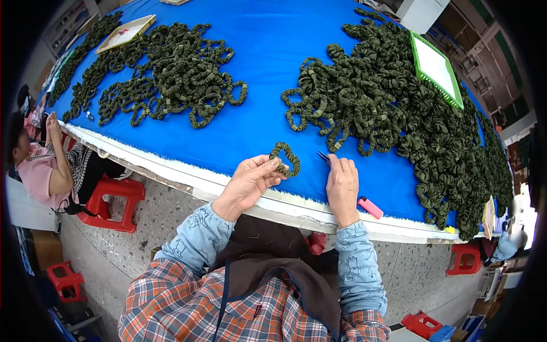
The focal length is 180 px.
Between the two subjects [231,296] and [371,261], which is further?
[371,261]

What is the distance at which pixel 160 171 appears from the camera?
358 millimetres

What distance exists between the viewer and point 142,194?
104.4 centimetres

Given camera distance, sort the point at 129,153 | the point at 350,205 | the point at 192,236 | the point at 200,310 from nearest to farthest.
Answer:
the point at 200,310, the point at 192,236, the point at 350,205, the point at 129,153

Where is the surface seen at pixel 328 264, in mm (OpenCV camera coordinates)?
(194, 351, 540)

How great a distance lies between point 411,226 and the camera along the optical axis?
0.378 meters

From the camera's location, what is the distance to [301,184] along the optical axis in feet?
1.257

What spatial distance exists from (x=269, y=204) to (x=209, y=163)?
0.161m

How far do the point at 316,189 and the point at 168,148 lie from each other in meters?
0.368

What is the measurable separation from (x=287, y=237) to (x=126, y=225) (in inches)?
46.68

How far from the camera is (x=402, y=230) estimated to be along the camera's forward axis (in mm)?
375

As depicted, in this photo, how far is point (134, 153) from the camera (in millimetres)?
361

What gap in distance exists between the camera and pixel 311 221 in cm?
35.9

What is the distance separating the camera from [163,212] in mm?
1038

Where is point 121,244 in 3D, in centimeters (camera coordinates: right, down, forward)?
(-129.8, 65.6, 93.4)

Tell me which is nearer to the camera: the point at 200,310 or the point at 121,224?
the point at 200,310

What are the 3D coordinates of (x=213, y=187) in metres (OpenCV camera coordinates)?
(-0.131, 0.043, 0.360)

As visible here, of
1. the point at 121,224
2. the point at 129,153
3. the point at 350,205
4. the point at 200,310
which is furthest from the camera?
the point at 121,224

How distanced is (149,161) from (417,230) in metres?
0.786

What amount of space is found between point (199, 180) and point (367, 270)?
410 millimetres

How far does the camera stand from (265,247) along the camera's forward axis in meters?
0.484

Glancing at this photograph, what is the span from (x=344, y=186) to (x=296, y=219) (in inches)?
4.82

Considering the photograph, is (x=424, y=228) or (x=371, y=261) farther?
(x=424, y=228)
